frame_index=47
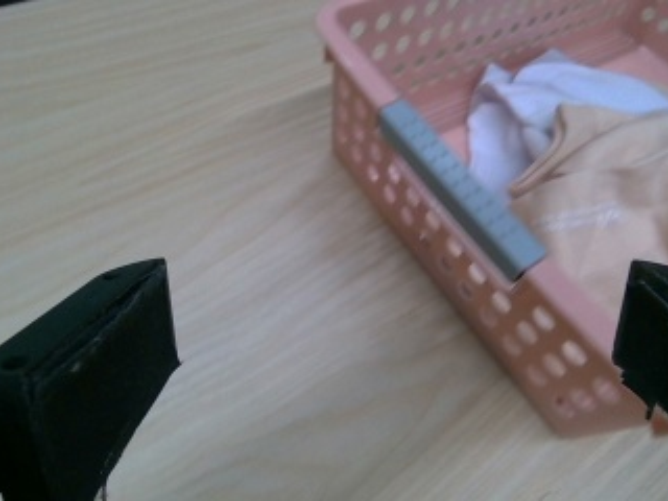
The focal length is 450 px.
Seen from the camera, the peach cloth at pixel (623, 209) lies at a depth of 7.6in.
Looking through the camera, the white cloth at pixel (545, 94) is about 9.9in away.
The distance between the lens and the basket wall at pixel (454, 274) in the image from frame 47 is 7.9in.
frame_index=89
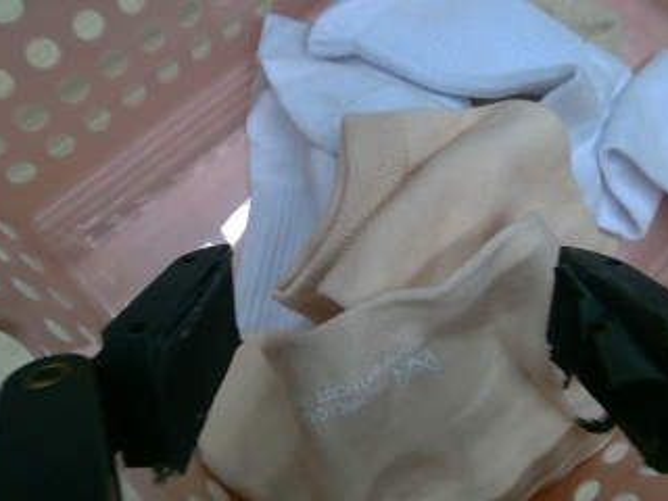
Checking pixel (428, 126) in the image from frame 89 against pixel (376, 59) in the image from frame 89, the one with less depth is pixel (428, 126) in the image from frame 89.
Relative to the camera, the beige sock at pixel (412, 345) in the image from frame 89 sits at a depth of 4.3in.
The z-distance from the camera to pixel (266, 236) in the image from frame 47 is 9.2in.
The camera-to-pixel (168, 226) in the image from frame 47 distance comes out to 9.2in.
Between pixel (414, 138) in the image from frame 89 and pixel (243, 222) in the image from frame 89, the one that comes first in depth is pixel (414, 138) in the image from frame 89.
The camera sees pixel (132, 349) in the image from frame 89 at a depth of 2.5in.
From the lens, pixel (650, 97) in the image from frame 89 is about 7.0in away.
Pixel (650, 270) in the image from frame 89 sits 6.7in from the camera.
